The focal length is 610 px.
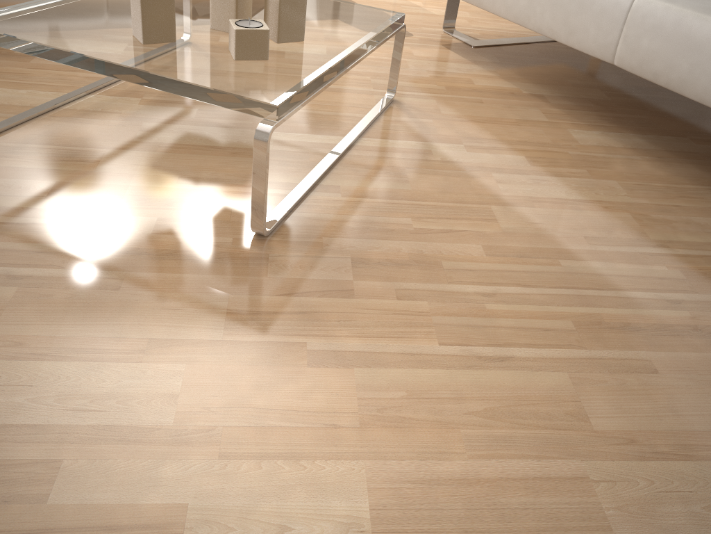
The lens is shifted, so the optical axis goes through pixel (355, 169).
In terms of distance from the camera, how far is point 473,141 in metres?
1.54

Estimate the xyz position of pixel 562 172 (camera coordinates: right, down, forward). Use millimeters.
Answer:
(492, 8, 1443)

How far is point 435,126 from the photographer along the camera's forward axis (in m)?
1.60

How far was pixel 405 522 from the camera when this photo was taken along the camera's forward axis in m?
0.66

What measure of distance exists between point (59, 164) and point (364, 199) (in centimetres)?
62

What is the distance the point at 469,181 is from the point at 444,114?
1.19 feet

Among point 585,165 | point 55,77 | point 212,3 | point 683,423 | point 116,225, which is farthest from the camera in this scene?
point 55,77

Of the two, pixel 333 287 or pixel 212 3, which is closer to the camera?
pixel 333 287

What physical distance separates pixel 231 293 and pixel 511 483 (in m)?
0.48

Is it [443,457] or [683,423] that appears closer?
[443,457]

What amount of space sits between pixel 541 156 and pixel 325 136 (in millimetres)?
540

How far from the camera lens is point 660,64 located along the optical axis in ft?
4.84

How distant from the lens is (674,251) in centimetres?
120

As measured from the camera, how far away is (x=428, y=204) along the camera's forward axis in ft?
4.09

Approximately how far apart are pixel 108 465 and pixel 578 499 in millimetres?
540

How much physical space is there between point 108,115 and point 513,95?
115 centimetres

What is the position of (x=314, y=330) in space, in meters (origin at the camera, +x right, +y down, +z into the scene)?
(-0.06, 0.24, 0.90)

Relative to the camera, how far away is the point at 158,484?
67 centimetres

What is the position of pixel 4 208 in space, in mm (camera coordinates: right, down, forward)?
(-620, 69, 1075)

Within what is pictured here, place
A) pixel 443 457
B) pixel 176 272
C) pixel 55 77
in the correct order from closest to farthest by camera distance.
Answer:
pixel 443 457, pixel 176 272, pixel 55 77

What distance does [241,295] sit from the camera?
37.4 inches

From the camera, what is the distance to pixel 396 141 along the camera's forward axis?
149 centimetres

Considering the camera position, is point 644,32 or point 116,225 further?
point 644,32
